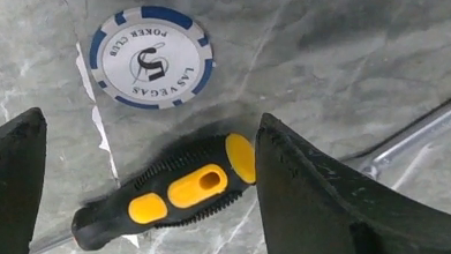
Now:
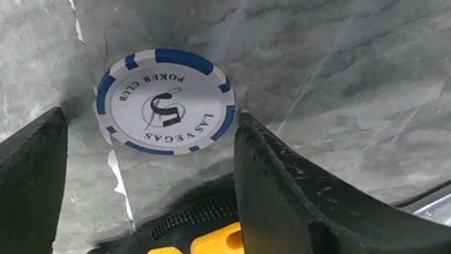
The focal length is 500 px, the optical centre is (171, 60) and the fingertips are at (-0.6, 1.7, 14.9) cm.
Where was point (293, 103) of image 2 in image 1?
[255, 54]
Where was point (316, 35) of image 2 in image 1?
out of view
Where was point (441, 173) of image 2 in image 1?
[395, 121]
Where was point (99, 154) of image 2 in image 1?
[84, 110]
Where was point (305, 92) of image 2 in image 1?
[264, 44]
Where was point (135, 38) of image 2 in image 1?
out of view
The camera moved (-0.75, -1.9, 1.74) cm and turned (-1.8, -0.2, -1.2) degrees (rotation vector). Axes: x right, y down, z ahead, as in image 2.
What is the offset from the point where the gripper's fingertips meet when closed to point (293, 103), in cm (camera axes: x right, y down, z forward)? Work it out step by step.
Same point in image 1: (255, 54)
Lens distortion: small
Corrected for the turn = (255, 54) rotated by (1.8, 0.2, 1.2) degrees = (257, 40)
Shift in y = 40 - 103 = -63 px
Pixels from centre = 40 - 60 = -20 px
Depth = (focal length · move down - pixels from centre · move ahead) / shift = (500 · (-1.9) - (-20) · 1.74) / (-63) = (-950 - (-34.8)) / (-63) = -915.2 / (-63) = 14.5 cm
Right of the camera = (x - centre x) · depth / focal length = (293 - 171) · 14.5 / 500 = 3.5 cm
Down from the camera = (y - centre y) · depth / focal length = (103 - 60) · 14.5 / 500 = 1.2 cm
Offset = (right, down, depth) - fingertips = (3.5, 1.2, 14.5) - (-0.6, 1.7, 14.9) = (4.1, -0.5, -0.4) cm
Is that point where the fingertips would close? maybe
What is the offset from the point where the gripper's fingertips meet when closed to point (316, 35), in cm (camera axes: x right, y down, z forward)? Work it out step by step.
Same point in image 1: out of view, so can't triangulate
Depth by eye ≈ 13.0 cm
Right of the camera = (x - centre x) · depth / focal length = (316 - 171) · 13.0 / 500 = 3.8 cm
Down from the camera = (y - centre y) · depth / focal length = (35 - 60) · 13.0 / 500 = -0.7 cm
Offset = (right, down, depth) - fingertips = (3.8, -0.7, 13.0) - (-0.6, 1.7, 14.9) = (4.4, -2.4, -1.9) cm
Is that point where the fingertips would close? no
